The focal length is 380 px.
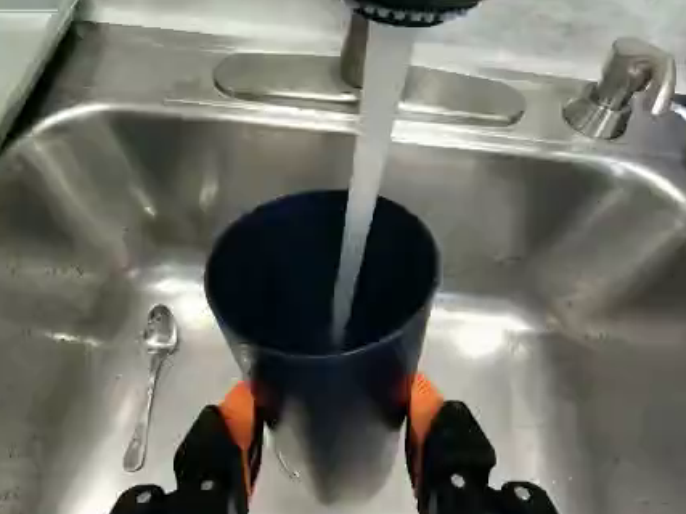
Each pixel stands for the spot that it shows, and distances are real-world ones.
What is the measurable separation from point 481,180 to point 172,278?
1.118ft

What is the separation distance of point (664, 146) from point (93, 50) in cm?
49.7

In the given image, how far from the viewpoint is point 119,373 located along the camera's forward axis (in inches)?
15.07

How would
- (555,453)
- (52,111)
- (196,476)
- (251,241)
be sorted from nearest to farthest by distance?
(196,476) → (251,241) → (52,111) → (555,453)

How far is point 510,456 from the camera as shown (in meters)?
0.378

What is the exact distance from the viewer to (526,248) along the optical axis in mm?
399

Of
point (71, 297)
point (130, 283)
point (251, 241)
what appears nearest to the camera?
point (251, 241)

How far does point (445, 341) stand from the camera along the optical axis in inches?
17.44

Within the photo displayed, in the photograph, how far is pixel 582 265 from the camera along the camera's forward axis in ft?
1.264

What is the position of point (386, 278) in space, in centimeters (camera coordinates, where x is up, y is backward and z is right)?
(-1.1, -17.8, 2.0)

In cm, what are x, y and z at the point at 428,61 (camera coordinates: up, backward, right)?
(17.7, -38.9, 7.8)

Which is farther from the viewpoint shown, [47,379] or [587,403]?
[587,403]

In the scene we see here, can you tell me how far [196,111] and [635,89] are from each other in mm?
342

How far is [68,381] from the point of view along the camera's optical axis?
340 mm

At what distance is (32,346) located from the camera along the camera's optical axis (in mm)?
294

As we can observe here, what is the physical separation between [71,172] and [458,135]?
31.5cm

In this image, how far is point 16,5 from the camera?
36.1 centimetres

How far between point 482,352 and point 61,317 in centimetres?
43.1

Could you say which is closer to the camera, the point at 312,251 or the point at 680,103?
the point at 312,251

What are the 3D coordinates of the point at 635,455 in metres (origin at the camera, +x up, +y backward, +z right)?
(-0.170, -0.310, 0.252)

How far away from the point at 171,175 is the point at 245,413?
0.911 ft

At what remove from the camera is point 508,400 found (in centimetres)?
40.9
